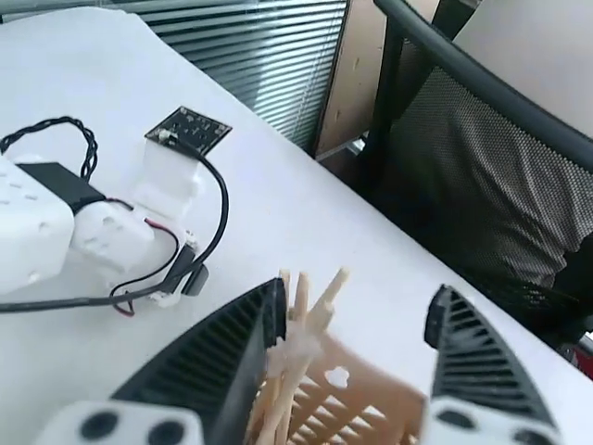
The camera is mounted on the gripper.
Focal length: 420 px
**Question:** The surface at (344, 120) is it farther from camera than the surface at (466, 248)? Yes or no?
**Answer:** Yes

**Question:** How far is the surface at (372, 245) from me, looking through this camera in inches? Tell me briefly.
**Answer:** Around 17.3 inches.

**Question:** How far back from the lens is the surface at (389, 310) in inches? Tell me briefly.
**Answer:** Maybe 15.4 inches.

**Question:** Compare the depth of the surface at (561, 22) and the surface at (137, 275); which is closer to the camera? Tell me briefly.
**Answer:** Going with the surface at (137, 275).

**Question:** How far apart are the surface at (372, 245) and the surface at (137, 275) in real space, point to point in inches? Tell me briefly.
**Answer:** Roughly 9.8 inches in a straight line.

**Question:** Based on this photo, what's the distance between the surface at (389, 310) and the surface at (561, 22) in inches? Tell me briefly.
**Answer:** Approximately 16.9 inches.

